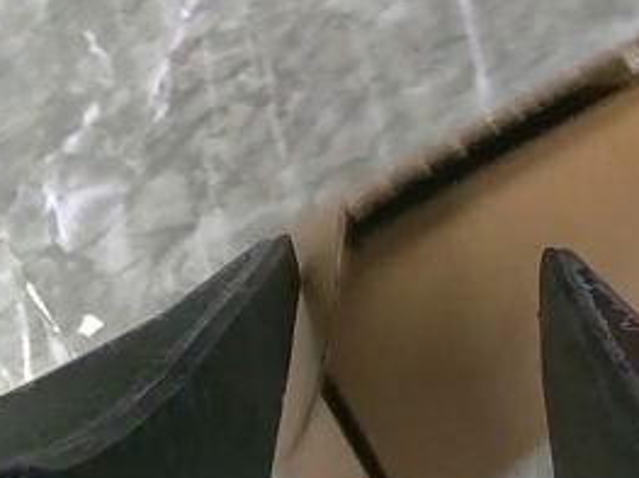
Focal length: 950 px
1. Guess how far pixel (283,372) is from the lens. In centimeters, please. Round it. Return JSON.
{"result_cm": 14}
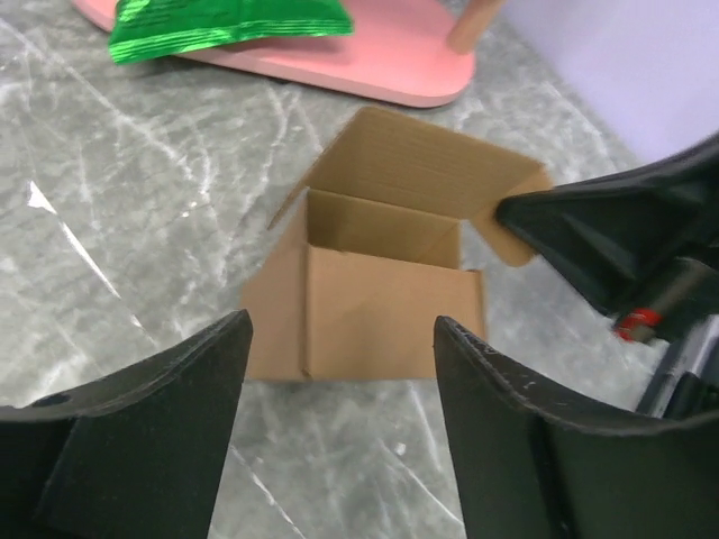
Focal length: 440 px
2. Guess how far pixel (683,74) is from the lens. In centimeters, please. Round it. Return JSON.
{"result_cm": 53}
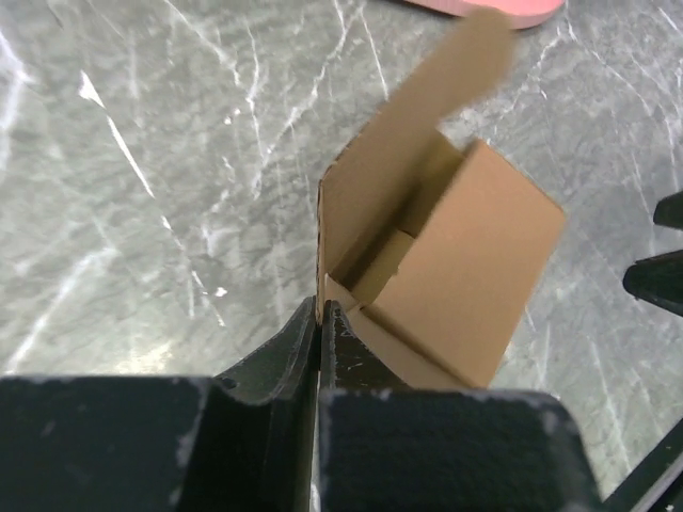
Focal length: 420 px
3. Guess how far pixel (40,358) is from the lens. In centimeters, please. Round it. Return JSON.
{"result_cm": 23}
